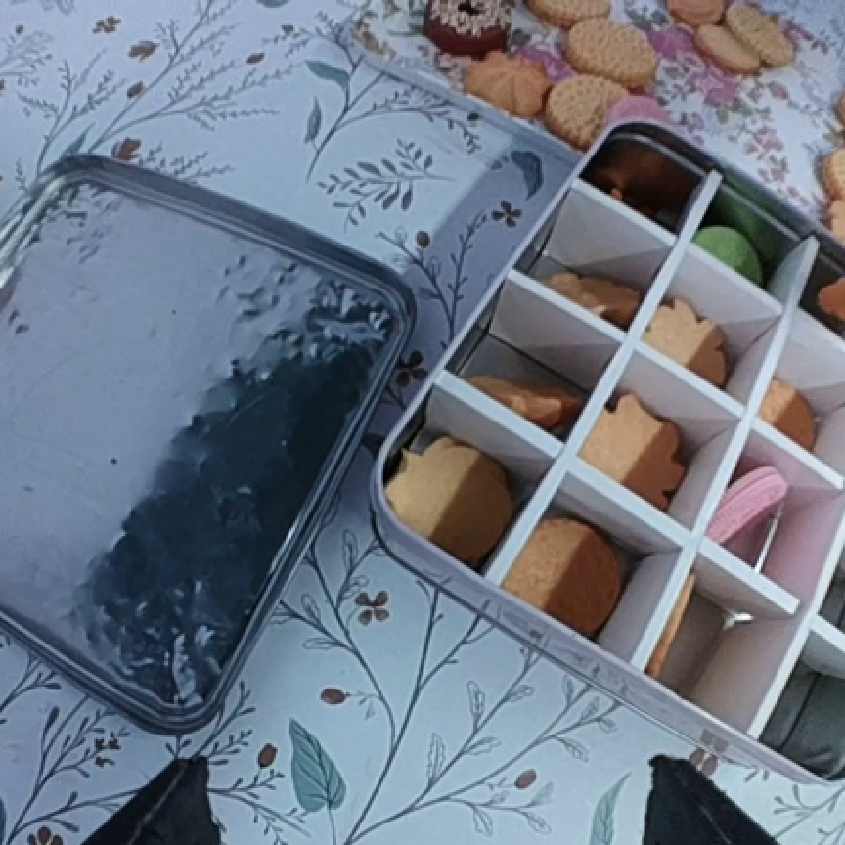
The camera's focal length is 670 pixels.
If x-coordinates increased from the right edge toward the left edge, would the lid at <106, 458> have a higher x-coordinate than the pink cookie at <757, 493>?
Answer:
yes
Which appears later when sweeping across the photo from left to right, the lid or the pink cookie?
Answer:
the pink cookie
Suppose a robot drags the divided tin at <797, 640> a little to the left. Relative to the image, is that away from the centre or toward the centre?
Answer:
toward the centre
